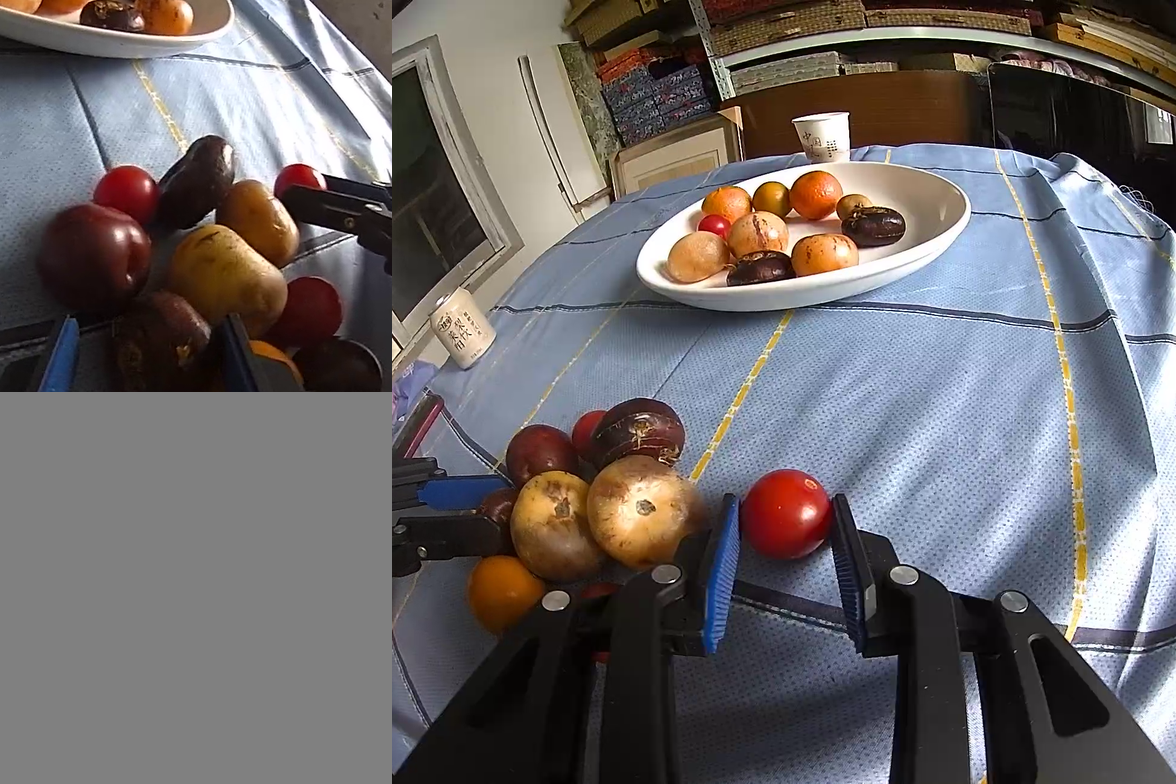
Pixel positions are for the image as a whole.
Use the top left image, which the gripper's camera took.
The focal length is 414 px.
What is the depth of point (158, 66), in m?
0.266
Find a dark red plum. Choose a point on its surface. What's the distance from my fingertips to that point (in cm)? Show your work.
Where the fingertips would meet: at (145, 333), depth ≈ 13.1 cm
Dark red plum: at (94, 256), depth ≈ 12.7 cm
Forward = object depth - fingertip depth = 12.7 - 13.1 = -0.4 cm
Right of the fingertips ≈ -1.6 cm
Down from the fingertips ≈ -2.5 cm
Straight-line distance = √(forward² + right² + down²) = √((-0.4)² + (-1.6)² + (-2.5)²) = 3.0 cm
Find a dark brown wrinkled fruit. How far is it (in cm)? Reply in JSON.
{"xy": [160, 350], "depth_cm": 11.8}
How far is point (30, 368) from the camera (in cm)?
9.1
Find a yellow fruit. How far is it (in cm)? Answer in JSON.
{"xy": [227, 276], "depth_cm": 13.6}
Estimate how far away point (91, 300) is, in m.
0.131
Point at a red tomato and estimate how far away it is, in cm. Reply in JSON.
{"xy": [298, 177], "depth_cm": 20.9}
